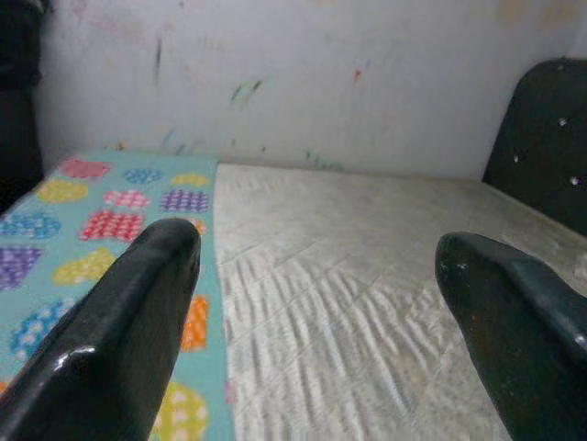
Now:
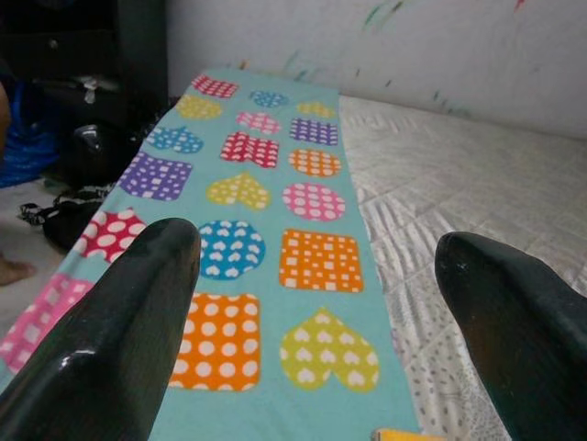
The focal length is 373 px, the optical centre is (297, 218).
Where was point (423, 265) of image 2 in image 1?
[273, 312]
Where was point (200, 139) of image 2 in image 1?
[58, 222]
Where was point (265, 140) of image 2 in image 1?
[131, 215]
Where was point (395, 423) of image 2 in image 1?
out of view
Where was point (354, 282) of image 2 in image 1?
[198, 341]
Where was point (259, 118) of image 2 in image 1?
[128, 195]
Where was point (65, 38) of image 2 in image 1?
out of view
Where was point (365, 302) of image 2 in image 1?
[206, 358]
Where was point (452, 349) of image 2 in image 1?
[287, 388]
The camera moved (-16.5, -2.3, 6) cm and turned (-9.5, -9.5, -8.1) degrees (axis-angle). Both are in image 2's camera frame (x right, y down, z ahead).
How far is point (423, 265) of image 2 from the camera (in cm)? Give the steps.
Match in image 1: (273, 312)
Lens distortion: small
Corrected for the turn = (273, 312) rotated by (9.5, 9.5, 8.1) degrees = (326, 249)
Disparity in x = 326 - 423 = -97 px
Pixels from centre = 326 - 297 = 29 px
Depth = (focal length × move right - pixels from centre × move ahead) / disparity = (373 × (-16.5) - 29 × 6) / (-97) = (-6154.5 - 174) / (-97) = -6328.5 / (-97) = 65.2 cm
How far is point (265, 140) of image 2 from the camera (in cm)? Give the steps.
Match in image 1: (131, 215)
Lens distortion: small
Corrected for the turn = (131, 215) rotated by (9.5, 9.5, 8.1) degrees = (204, 136)
Disparity in x = 204 - 265 = -61 px
Pixels from centre = 204 - 297 = -93 px
Depth = (focal length × move right - pixels from centre × move ahead) / disparity = (373 × (-16.5) - (-93) × 6) / (-61) = (-6154.5 - (-558)) / (-61) = -5596.5 / (-61) = 91.7 cm
